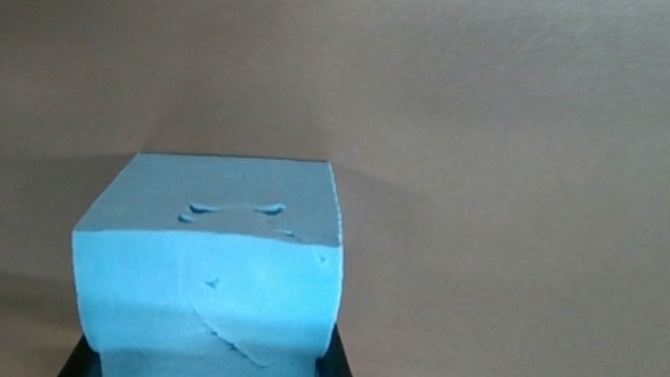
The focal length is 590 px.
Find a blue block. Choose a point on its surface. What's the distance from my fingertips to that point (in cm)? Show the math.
Where the fingertips would meet: at (211, 350), depth ≈ 16.4 cm
Blue block: at (210, 256), depth ≈ 12.8 cm
Ahead = object depth − fingertip depth = 12.8 − 16.4 = -3.6 cm
Right of the fingertips ≈ 0.2 cm
Down from the fingertips ≈ -3.4 cm
Distance = √(ahead² + right² + down²) = √((-3.6)² + 0.2² + (-3.4)²) = 5.0 cm
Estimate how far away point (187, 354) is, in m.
0.135
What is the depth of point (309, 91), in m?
0.177
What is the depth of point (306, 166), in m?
0.177
